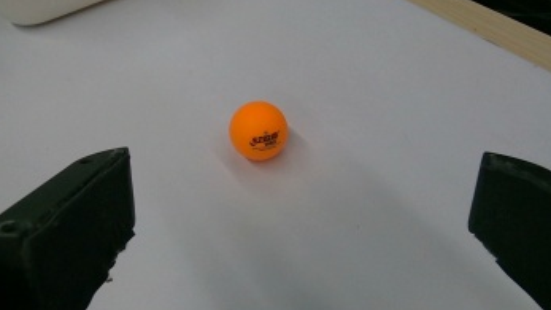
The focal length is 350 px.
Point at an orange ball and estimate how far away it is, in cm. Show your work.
Position in the image: (258, 124)
Endpoints: (229, 131), (288, 131)
Size in the image = 288 − 229 = 59 px
Actual size ≈ 3.8 cm
Depth = focal length × actual size ÷ size in the image = 350 × 3.8 ÷ 59 = 22.5 cm
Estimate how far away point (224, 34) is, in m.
0.335
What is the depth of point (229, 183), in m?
0.232
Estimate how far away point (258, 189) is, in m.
0.230
